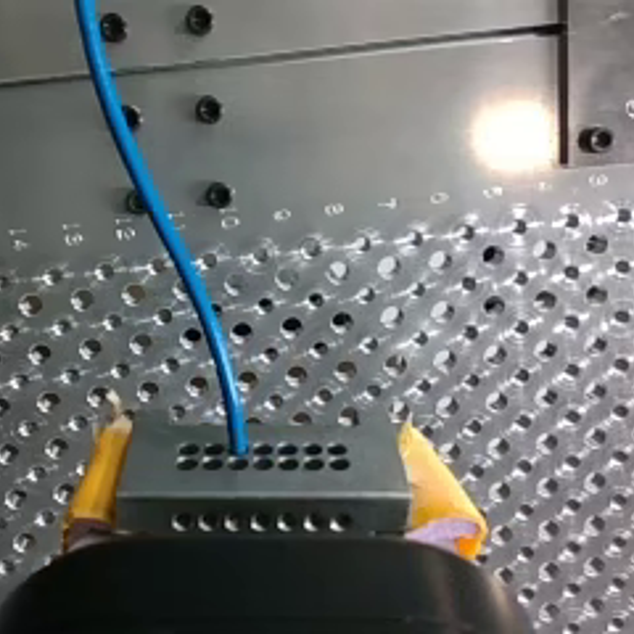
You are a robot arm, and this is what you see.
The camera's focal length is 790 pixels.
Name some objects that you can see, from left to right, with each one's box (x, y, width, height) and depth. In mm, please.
black screw: [195, 95, 30, 29]; 291 mm
black screw: [203, 182, 32, 27]; 300 mm
black screw: [579, 127, 37, 26]; 292 mm

